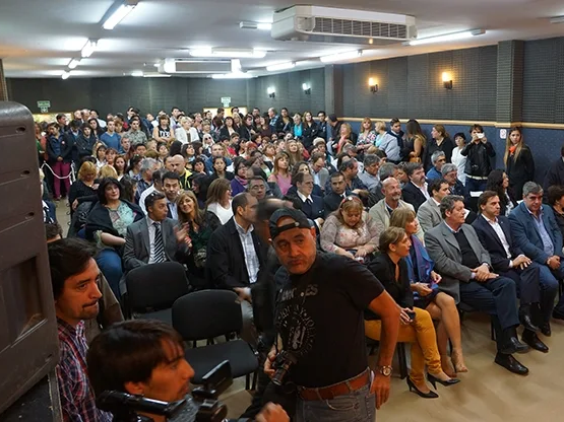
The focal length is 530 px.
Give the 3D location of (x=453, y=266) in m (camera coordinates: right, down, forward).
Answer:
(1.33, 0.43, 4.06)

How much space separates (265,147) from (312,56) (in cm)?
275

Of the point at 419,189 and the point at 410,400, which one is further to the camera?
the point at 419,189

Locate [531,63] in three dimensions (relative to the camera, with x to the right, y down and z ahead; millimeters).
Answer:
(3840, -2271, 8056)

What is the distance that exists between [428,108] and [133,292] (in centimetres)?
809

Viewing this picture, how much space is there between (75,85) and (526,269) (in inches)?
640

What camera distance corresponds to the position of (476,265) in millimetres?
4238

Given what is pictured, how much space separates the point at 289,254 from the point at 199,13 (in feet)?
13.1

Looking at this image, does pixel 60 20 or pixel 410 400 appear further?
pixel 60 20

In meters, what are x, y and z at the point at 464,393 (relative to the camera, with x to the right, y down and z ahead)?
(1.24, 1.23, 3.55)

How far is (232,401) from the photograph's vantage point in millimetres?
3526

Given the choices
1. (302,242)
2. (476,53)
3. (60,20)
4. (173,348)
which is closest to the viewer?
(173,348)

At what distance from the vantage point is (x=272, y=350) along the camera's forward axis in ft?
7.46

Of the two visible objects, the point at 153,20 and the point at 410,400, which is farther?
the point at 153,20

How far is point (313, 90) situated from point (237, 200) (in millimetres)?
10907

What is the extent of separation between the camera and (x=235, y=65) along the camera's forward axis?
10730 millimetres

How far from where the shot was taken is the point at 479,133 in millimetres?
8257

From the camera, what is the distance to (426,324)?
11.8 feet

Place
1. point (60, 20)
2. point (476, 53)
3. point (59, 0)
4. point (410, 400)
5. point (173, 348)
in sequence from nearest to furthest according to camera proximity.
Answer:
1. point (173, 348)
2. point (410, 400)
3. point (59, 0)
4. point (60, 20)
5. point (476, 53)

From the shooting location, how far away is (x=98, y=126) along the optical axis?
1228 centimetres

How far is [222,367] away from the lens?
108cm

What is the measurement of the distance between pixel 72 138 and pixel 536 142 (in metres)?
8.78

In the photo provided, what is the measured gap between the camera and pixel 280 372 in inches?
77.4
